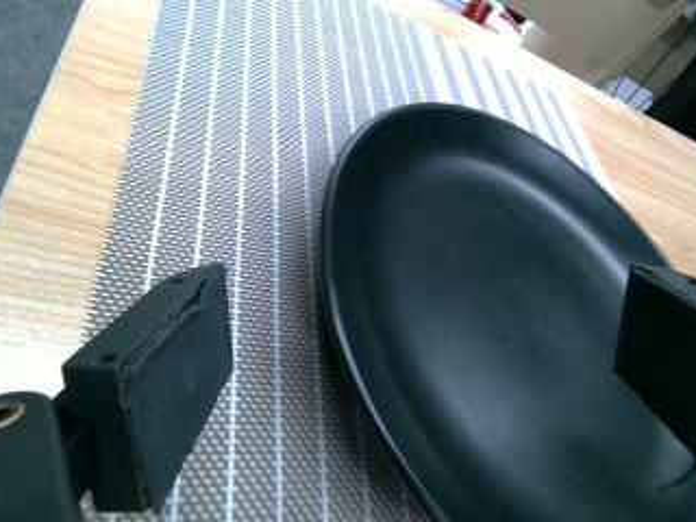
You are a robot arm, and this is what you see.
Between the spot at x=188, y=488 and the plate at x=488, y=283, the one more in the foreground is the spot at x=188, y=488.
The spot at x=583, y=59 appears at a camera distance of 187.5 centimeters.
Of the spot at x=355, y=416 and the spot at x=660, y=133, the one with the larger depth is the spot at x=660, y=133.
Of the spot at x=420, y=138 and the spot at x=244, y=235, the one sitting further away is the spot at x=420, y=138.
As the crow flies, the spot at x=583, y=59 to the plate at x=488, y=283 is 208.9 centimeters.
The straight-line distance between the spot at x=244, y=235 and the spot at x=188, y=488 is 7.9 centimeters.
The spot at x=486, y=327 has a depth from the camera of 18.2 centimeters.
